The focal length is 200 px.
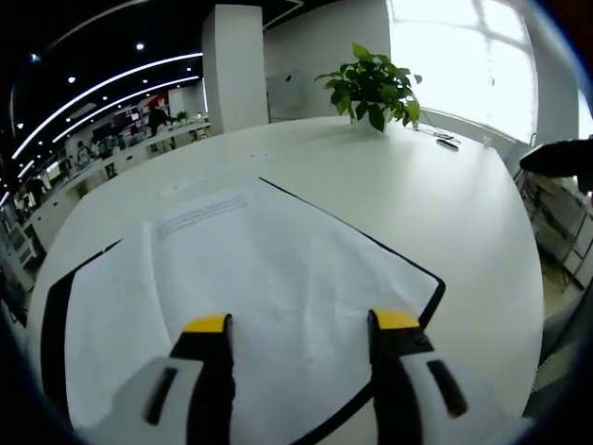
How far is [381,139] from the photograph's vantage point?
59.2 cm

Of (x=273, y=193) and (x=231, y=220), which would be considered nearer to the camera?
(x=231, y=220)

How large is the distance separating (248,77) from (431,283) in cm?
299.9

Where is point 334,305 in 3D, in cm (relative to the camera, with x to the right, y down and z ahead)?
(2.6, 5.6, 12.4)

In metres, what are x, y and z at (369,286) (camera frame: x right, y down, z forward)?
(0.053, 0.047, 0.132)

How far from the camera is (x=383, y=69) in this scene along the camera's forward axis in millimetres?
519

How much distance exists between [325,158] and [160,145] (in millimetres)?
4548

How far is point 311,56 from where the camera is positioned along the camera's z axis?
2209 millimetres

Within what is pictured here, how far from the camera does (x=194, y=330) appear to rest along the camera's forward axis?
0.260 feet

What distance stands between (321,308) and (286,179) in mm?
247

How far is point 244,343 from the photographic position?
10.5cm

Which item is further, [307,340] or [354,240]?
[354,240]

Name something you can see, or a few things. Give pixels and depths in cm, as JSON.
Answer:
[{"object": "paper", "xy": [262, 242], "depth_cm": 18.7}]

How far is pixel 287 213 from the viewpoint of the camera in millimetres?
225

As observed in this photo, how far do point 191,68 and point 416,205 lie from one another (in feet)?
23.369

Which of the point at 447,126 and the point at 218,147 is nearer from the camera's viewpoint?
the point at 218,147

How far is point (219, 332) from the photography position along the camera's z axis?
80 mm

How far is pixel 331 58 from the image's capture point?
2.018 meters
